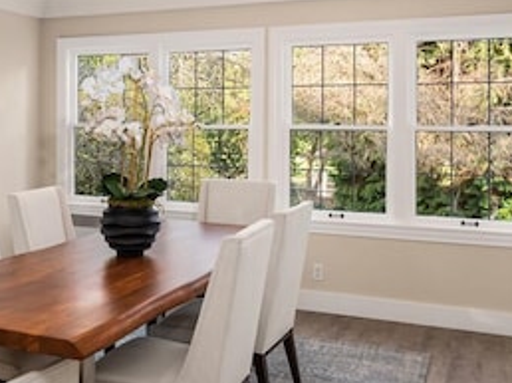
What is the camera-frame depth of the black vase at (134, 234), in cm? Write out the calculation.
Edge pixels: (100, 229), (160, 229)
Actual span across the line of sight ~ 27.2 cm
Span in pixels = 160 - 100 = 60 px
Focal length ~ 710 px
Depth = focal length * actual span / span in pixels = 710 * 27.2 / 60 = 321.9 cm
